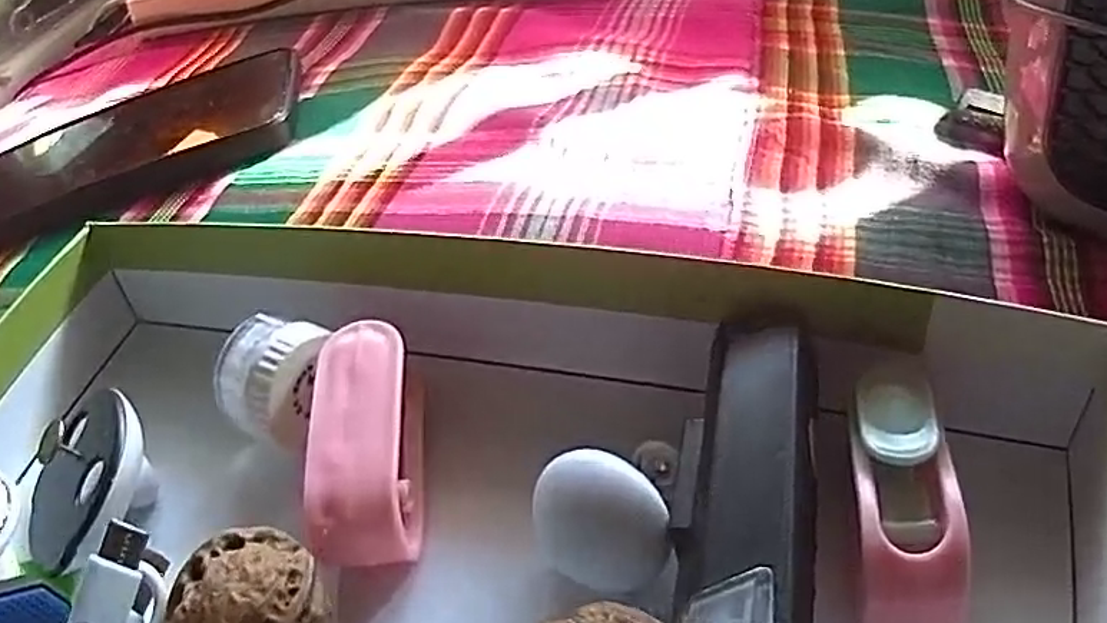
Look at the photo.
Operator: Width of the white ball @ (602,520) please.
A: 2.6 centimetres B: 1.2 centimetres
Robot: A
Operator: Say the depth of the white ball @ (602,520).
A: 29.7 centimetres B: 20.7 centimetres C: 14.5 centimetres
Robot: C
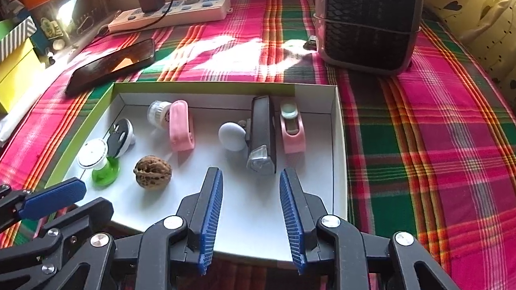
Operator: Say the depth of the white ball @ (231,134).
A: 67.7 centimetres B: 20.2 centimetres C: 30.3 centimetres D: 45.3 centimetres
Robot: B
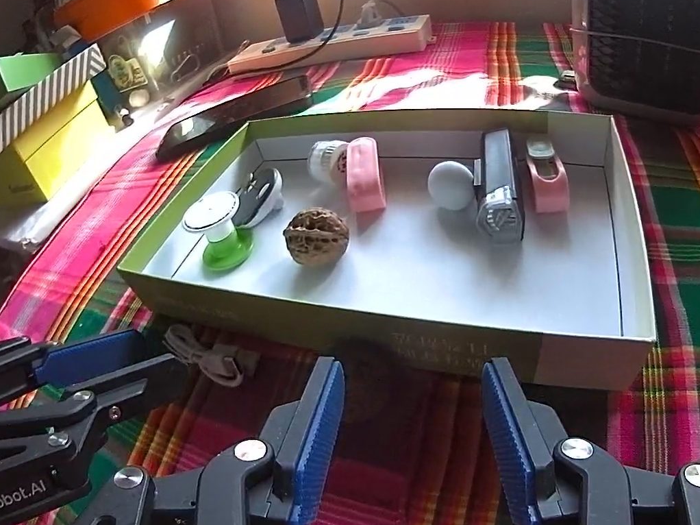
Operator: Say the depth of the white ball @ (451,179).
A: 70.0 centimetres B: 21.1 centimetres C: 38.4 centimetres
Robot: B
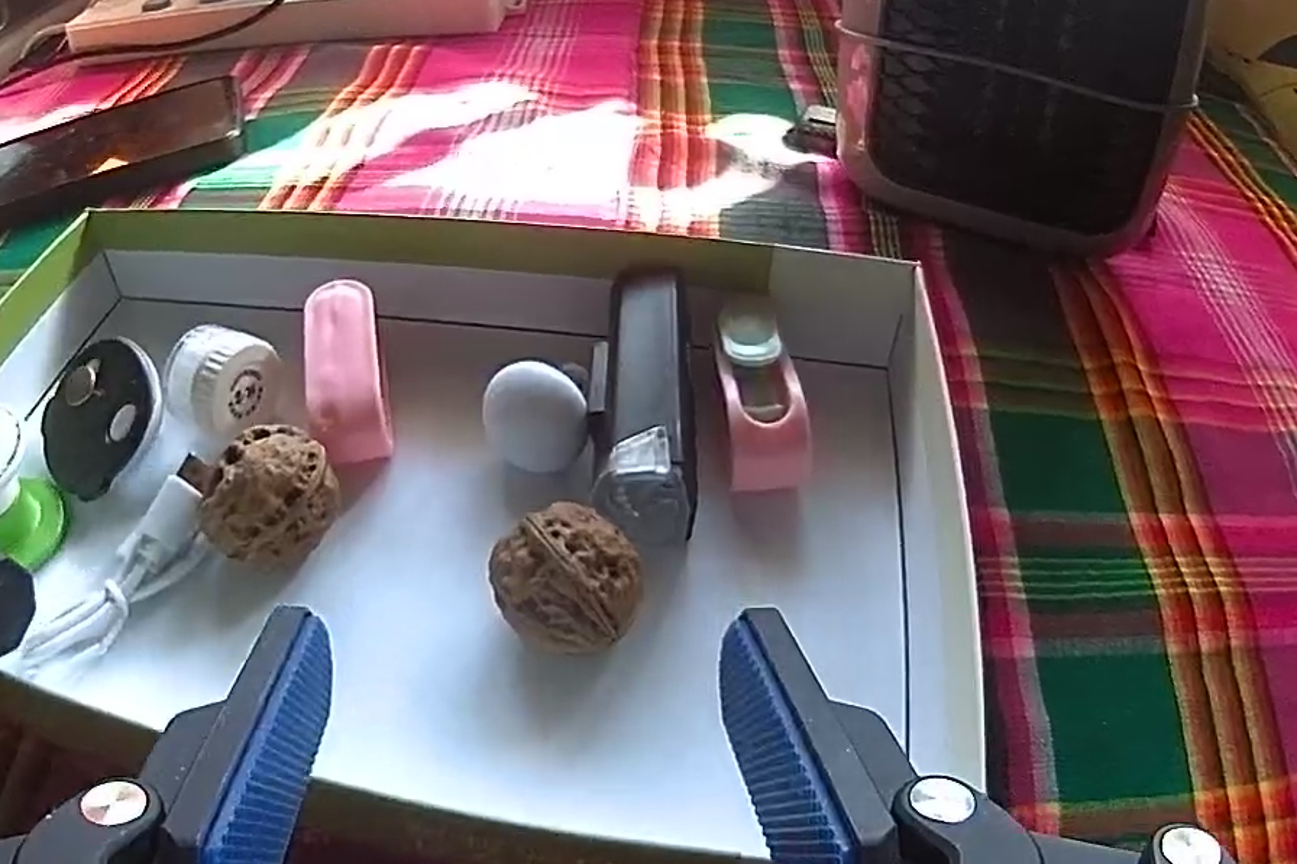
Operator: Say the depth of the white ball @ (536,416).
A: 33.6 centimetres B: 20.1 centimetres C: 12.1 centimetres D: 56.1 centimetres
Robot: B
